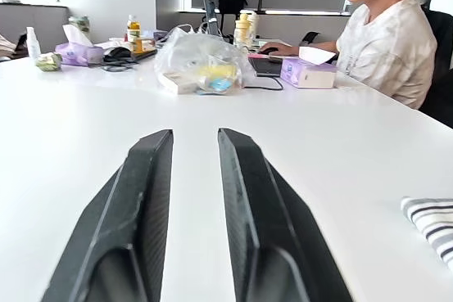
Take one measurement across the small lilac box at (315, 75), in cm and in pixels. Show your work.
Real size ≈ 14.2 cm
Edge pixels: (282, 69), (333, 79)
Size in pixels = sqrt((333 - 282)^2 + (79 - 69)^2) = 52 px
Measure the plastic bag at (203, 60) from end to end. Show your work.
Real size ≈ 24.6 cm
Edge pixels: (164, 46), (251, 79)
Size in pixels = sqrt((251 - 164)^2 + (79 - 46)^2) = 93 px
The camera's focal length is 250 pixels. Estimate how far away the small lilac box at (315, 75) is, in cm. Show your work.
Distance = focal length * real size / size in pixels = 250 * 14.2 / 52 = 68.3 cm
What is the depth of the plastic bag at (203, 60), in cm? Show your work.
Distance = focal length * real size / size in pixels = 250 * 24.6 / 93 = 66.1 cm
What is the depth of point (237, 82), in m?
0.647
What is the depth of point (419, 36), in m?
0.745
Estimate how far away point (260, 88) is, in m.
0.655
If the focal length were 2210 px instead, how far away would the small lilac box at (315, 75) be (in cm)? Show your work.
Distance = focal length * real size / size in pixels = 2210 * 14.2 / 52 = 603.5 cm
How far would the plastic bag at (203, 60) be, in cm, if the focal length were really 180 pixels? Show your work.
Distance = focal length * real size / size in pixels = 180 * 24.6 / 93 = 47.6 cm
